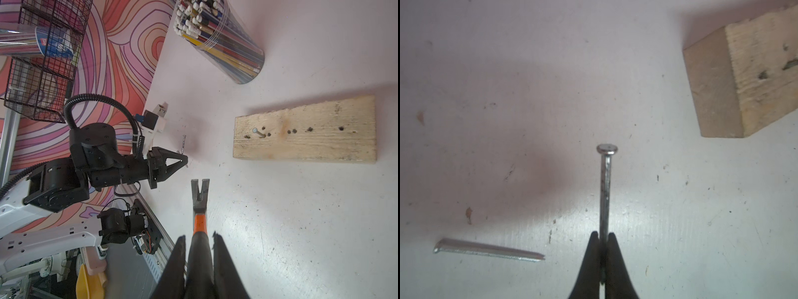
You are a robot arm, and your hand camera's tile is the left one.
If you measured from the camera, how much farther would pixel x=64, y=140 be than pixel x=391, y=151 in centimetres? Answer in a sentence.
My estimate is 39.8 cm.
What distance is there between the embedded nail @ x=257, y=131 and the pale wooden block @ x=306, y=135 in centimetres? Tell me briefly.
About 7.5 cm.
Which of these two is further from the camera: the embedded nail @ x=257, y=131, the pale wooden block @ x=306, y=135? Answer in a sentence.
The embedded nail is farther.
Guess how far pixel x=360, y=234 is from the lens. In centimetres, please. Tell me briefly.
Roughly 22.6 cm from the viewpoint.
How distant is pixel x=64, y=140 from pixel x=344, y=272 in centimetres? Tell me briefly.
Best guess: 81.4 cm.
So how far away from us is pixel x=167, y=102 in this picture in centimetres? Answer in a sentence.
I'd estimate 60.4 cm.
